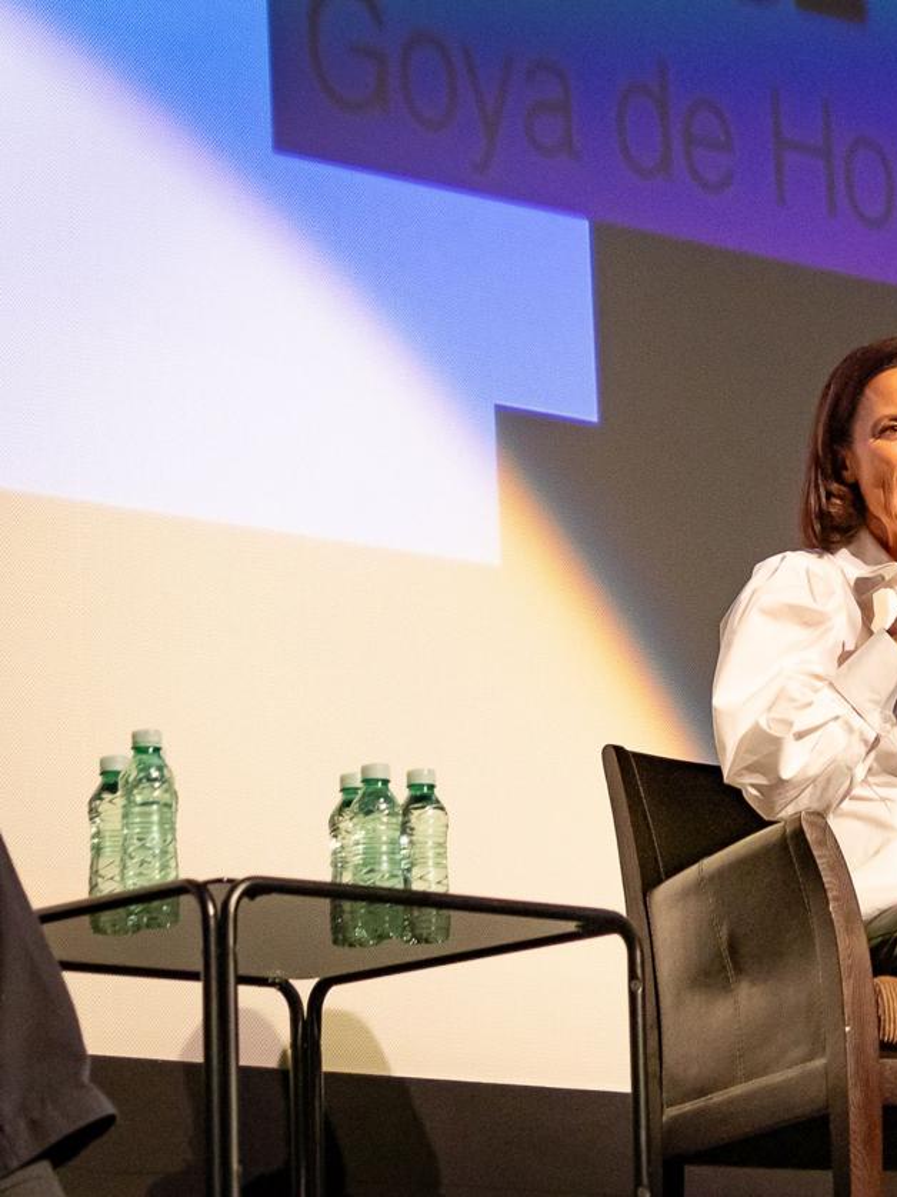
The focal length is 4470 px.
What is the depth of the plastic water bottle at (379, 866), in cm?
498.8
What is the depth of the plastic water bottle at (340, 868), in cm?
501.6
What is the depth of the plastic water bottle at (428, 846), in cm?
516.8
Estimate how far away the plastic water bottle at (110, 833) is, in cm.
488.3
